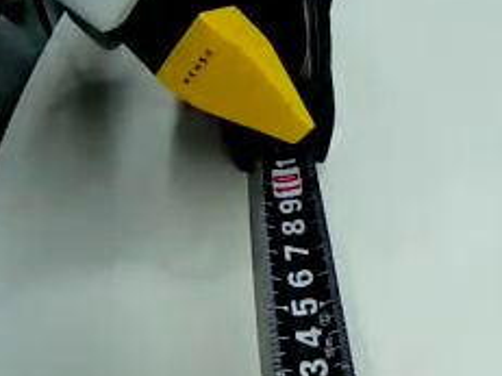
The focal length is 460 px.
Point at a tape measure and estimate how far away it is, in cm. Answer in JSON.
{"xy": [307, 357], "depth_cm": 12.6}
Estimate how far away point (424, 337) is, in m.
0.140
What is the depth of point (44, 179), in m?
0.189
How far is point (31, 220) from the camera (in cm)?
17.5
